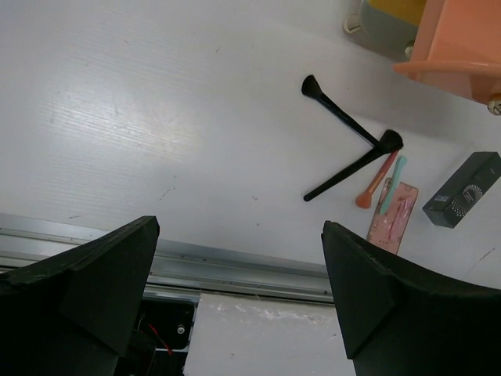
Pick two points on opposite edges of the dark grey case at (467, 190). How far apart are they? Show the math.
Actual span ~ 5.7 cm
Edges: (452, 176), (478, 200)
Apparent span = sqrt((478 - 452)**2 + (200 - 176)**2) = 35 px
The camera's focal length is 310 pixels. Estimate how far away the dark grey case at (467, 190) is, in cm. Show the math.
Depth = focal length * actual span / apparent span = 310 * 5.7 / 35 = 50.5 cm
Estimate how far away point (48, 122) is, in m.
0.380
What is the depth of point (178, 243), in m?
0.441
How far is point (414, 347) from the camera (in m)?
0.068
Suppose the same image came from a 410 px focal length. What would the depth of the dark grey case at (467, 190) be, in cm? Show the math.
Depth = focal length * actual span / apparent span = 410 * 5.7 / 35 = 66.8 cm
